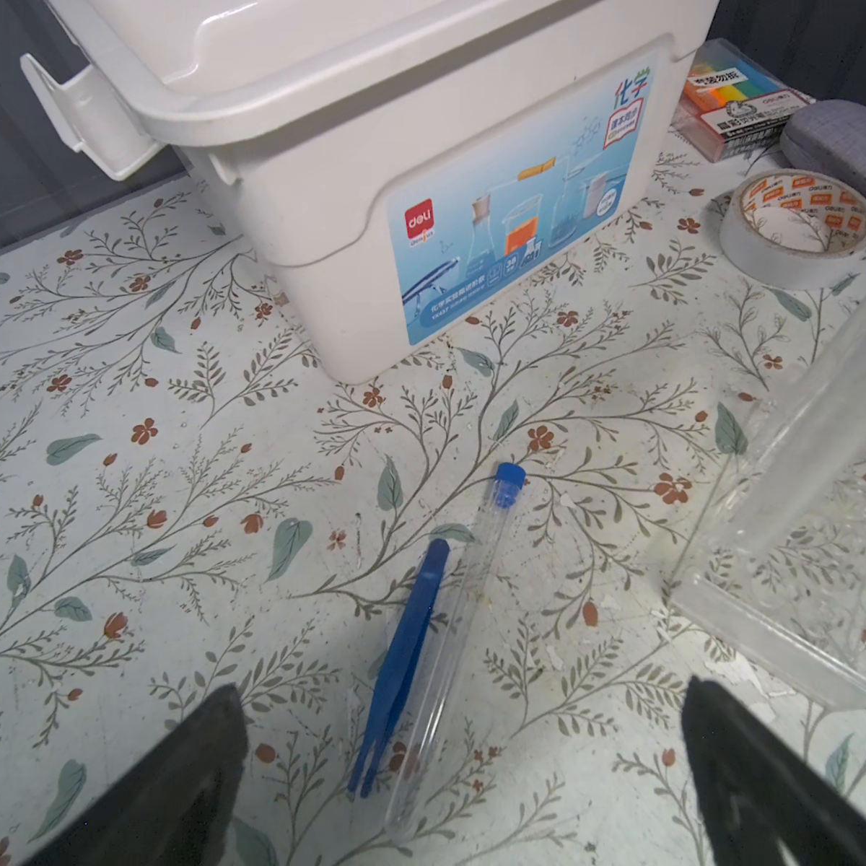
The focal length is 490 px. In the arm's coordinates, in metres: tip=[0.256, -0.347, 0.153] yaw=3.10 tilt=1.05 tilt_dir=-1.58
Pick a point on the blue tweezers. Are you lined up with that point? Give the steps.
Blue tweezers: pixel (403, 654)
Going straight down, the gripper lands at: (477, 747)
Gap right in the picture ≈ -0.030 m
Gap up in the picture ≈ 0.034 m
Picture right, in the arm's axes = (cos(yaw), sin(yaw)) = (cos(3.10), sin(3.10)) = (-0.999, 0.042)
Picture up, in the arm's axes = (-sin(yaw), cos(yaw)) = (-0.042, -0.999)
Move = gap right × picture right + gap up × picture up = -0.030 × (-0.999, 0.042) + 0.034 × (-0.042, -0.999) = (0.029, -0.035) m
Goal = tip + move = (0.256, -0.347) + (0.029, -0.035) = (0.285, -0.382) m
Length of the move = √(0.029² + (-0.035)²) = 0.045 m
Lined up (within 0.02 m)? 0.045 ≥ 0.02, so no
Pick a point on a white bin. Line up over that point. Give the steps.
White bin: pixel (403, 139)
Going straight down, the gripper lands at: (477, 747)
Gap right in the picture ≈ -0.021 m
Gap up in the picture ≈ 0.193 m
Picture right, in the arm's axes = (cos(yaw), sin(yaw)) = (cos(3.10), sin(3.10)) = (-0.999, 0.042)
Picture up, in the arm's axes = (-sin(yaw), cos(yaw)) = (-0.042, -0.999)
Move = gap right × picture right + gap up × picture up = -0.021 × (-0.999, 0.042) + 0.193 × (-0.042, -0.999) = (0.013, -0.194) m
Goal = tip + move = (0.256, -0.347) + (0.013, -0.194) = (0.269, -0.541) m
Length of the move = √(0.013² + (-0.194)²) = 0.194 m
Already lined up (within 0.02 m)? 0.194 ≥ 0.02, so no
